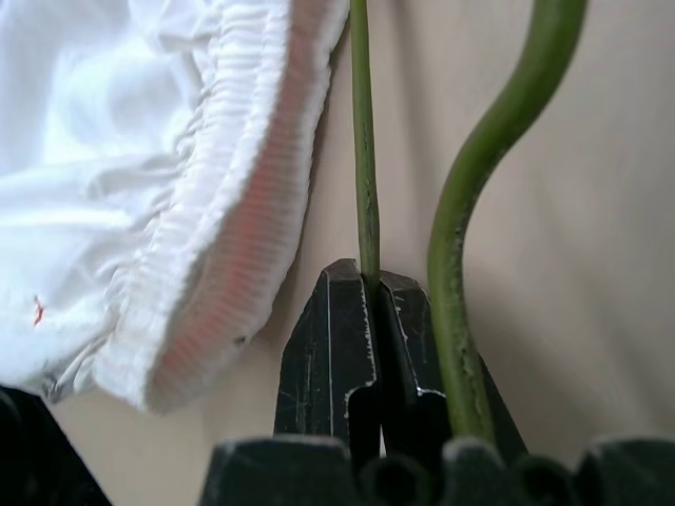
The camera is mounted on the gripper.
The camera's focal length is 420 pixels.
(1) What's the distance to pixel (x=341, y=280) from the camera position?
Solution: 0.075 meters.
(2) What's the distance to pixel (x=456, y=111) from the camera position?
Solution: 0.095 meters.
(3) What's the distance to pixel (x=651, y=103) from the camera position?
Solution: 0.076 meters.
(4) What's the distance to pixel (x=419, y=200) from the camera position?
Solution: 0.098 meters.
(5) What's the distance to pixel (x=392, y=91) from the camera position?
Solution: 0.101 meters.
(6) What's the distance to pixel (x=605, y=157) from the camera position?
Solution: 0.080 meters.
